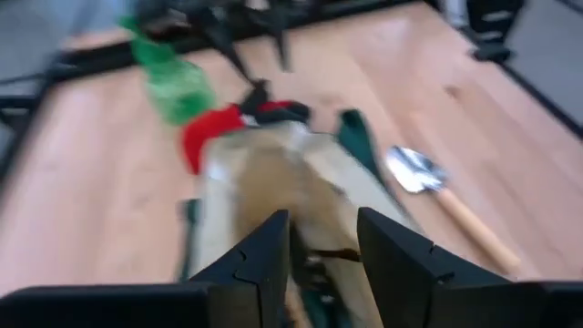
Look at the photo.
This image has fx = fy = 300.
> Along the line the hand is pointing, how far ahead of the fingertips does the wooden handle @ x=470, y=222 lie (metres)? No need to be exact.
0.15 m
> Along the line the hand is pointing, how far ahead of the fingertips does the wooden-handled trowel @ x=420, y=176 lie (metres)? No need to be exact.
0.21 m
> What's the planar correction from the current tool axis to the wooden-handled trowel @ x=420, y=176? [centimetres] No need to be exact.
13 cm right, 7 cm down
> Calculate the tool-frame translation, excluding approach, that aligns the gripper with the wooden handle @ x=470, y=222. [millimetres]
160 mm right, 92 mm down
